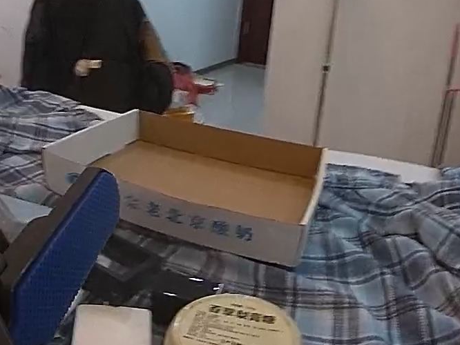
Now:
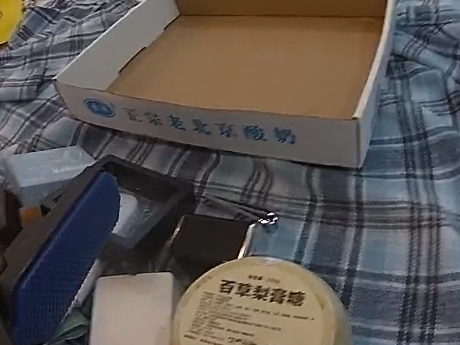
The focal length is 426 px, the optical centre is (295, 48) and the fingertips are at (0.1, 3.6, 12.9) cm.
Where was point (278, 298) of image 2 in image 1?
[255, 318]
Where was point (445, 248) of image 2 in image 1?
[362, 321]
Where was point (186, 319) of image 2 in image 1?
[184, 326]
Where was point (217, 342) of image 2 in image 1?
[211, 342]
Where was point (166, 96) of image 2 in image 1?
[148, 185]
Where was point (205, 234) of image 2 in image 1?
[180, 284]
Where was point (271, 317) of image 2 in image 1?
[251, 329]
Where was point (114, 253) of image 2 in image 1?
[96, 286]
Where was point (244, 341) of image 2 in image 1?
[233, 342]
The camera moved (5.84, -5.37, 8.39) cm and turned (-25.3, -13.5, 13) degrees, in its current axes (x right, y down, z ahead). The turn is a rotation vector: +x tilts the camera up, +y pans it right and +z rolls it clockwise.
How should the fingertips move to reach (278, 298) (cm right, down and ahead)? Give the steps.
Match in image 1: (255, 318)
Lens distortion: too large to triangulate
Depth by eye ≈ 14.6 cm
Right of the camera ≈ -0.6 cm
Down from the camera ≈ 9.8 cm
From the fingertips = (right, down, depth) - fingertips = (-0.6, 9.8, 14.6) - (0.1, 3.6, 12.9) = (-0.7, 6.2, 1.7) cm
Would closing now pinch that exact spot? no
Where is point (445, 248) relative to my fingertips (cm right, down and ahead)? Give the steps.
Match in image 1: (362, 321)
Lens distortion: too large to triangulate
Depth by eye ≈ 18.9 cm
Right of the camera ≈ 7.6 cm
Down from the camera ≈ 10.1 cm
From the fingertips = (right, down, depth) - fingertips = (7.6, 10.1, 18.9) - (0.1, 3.6, 12.9) = (7.5, 6.5, 6.0) cm
Would closing now pinch that exact spot? no
